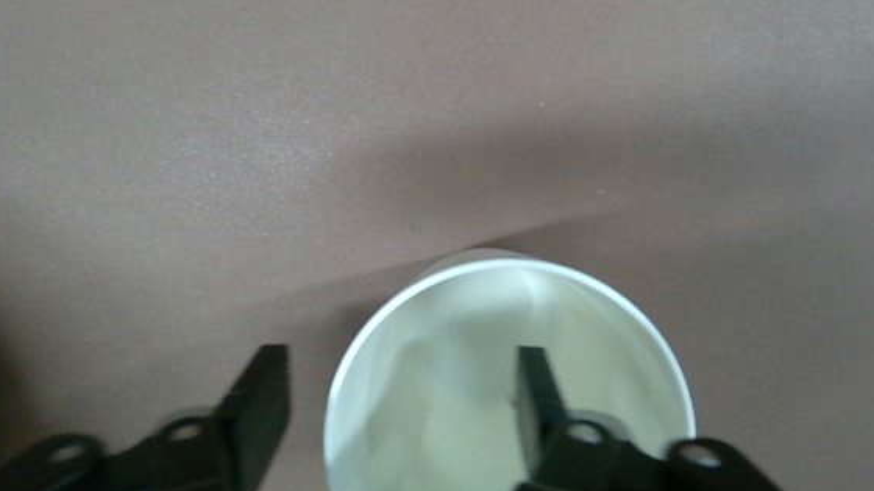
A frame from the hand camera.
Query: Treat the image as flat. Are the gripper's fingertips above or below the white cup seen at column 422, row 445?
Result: Above.
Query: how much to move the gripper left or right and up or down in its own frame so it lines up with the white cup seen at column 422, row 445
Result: 0.5 centimetres to the right, 2.6 centimetres down.
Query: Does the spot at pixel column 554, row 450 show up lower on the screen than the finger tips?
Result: Yes.
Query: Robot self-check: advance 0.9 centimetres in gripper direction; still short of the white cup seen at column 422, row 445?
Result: Yes.
